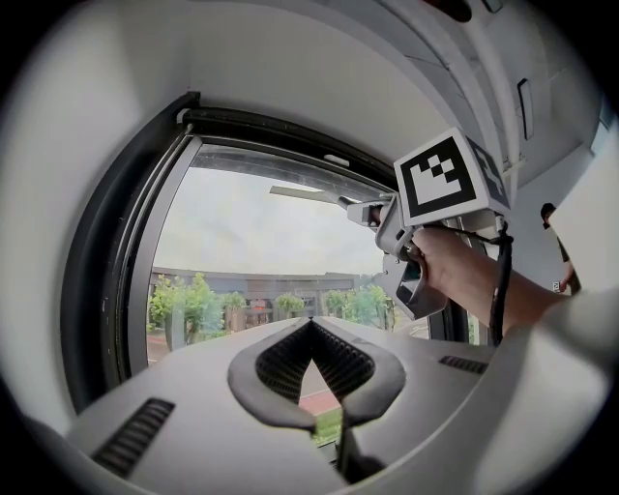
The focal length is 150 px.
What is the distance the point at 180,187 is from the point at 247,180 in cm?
16.1

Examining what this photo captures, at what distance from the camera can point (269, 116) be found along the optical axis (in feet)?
1.11

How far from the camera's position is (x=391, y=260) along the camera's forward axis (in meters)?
0.15

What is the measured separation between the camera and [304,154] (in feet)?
1.08

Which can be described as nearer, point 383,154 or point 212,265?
point 212,265

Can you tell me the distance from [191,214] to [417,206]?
373mm

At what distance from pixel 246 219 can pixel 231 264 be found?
104mm

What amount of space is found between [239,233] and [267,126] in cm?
25.5

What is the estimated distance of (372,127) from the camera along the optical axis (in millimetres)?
383

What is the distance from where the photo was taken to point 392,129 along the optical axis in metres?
0.38

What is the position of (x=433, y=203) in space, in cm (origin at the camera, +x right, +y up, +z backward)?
(9.1, 3.2, -8.5)

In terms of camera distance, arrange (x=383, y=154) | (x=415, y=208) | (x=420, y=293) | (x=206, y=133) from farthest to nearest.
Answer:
(x=383, y=154) → (x=206, y=133) → (x=420, y=293) → (x=415, y=208)

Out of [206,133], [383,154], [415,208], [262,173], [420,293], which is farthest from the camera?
[383,154]

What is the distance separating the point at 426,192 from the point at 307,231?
0.960 feet

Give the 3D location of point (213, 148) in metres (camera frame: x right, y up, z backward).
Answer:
(-0.269, 0.274, -0.315)

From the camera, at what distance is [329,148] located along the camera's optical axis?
13.19 inches

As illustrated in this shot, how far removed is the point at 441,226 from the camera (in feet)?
0.38

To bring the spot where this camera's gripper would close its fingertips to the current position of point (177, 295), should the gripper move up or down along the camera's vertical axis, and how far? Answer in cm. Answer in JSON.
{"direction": "down", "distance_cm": 3.7}

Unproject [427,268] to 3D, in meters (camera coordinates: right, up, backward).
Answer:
(0.119, -0.022, -0.124)

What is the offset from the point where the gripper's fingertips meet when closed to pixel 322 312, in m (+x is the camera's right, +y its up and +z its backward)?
(0.022, -0.104, -0.216)

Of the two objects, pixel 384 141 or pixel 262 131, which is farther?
pixel 384 141

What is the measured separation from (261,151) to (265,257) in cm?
31.2

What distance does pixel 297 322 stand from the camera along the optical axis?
9.7 centimetres

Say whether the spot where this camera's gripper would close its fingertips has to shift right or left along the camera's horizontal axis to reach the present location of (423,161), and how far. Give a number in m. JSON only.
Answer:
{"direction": "right", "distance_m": 0.083}

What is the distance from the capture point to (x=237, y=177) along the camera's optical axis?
32.7cm

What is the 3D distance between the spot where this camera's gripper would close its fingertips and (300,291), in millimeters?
216

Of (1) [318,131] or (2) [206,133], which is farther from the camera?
(1) [318,131]
